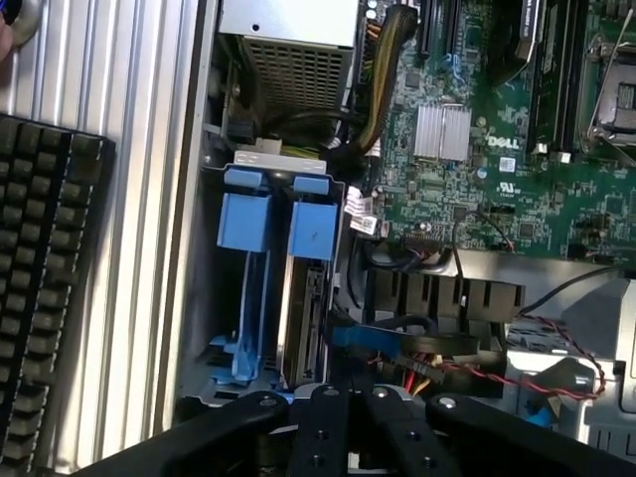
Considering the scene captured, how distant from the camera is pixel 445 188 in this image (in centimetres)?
32.8

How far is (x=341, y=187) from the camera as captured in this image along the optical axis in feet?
0.622

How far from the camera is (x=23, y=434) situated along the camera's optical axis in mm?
314

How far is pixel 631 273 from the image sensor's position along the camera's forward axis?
336 millimetres

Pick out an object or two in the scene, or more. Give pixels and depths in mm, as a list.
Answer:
- disk (304, 315): 195 mm
- keyboard (46, 298): 309 mm

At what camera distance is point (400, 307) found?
0.836 ft

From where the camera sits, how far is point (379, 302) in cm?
25.4

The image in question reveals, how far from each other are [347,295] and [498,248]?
131mm

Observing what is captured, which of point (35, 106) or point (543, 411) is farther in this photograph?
point (35, 106)

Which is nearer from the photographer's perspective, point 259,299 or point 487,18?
point 259,299

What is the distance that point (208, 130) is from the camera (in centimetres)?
19.0

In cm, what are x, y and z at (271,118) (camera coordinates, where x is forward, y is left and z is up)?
(26.0, 3.0, 8.3)

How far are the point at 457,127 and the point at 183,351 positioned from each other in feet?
0.868

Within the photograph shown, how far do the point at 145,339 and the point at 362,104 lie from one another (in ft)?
0.913

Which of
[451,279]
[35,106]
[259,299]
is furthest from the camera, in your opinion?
[35,106]

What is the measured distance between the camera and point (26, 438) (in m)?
0.317

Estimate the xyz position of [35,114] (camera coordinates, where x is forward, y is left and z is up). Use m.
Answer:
(0.341, 0.249, 0.113)

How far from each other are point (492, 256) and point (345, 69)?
220 millimetres
